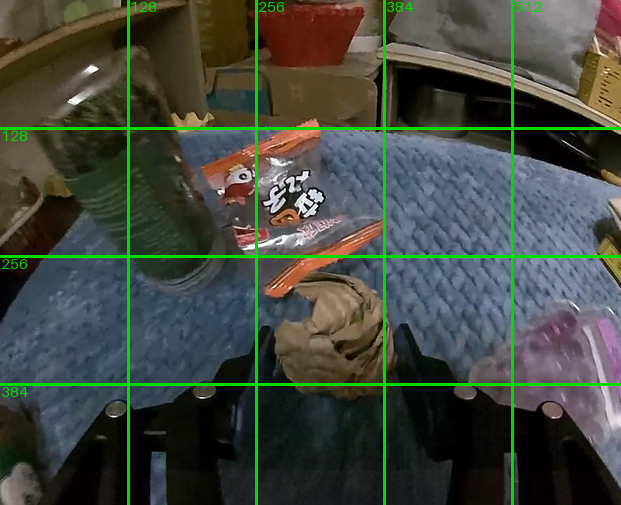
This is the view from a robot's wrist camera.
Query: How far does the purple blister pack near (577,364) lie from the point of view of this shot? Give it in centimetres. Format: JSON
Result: {"value_cm": 10.5}
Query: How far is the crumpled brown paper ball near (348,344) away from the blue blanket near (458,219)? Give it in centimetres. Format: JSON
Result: {"value_cm": 13.7}
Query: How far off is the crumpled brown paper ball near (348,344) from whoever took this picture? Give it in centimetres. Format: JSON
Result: {"value_cm": 9.3}
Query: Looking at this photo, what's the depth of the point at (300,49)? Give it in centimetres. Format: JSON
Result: {"value_cm": 49.6}
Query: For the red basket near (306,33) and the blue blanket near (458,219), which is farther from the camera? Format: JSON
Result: {"value": "red basket"}
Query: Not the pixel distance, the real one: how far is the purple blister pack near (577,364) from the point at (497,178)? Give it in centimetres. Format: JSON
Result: {"value_cm": 16.1}
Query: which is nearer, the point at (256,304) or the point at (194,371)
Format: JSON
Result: {"value": "point at (194,371)"}
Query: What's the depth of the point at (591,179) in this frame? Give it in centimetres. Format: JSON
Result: {"value_cm": 22.4}
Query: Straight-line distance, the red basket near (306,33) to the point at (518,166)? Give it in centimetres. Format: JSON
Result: {"value_cm": 45.9}
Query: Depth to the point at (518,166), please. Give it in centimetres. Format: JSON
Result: {"value_cm": 22.4}
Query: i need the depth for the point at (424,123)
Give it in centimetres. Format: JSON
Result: {"value_cm": 63.8}
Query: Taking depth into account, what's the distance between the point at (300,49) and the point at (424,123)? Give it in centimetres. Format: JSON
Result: {"value_cm": 33.1}
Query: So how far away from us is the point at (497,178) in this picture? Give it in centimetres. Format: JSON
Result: {"value_cm": 21.2}
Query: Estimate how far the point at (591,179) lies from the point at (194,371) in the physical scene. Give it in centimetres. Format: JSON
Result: {"value_cm": 39.8}
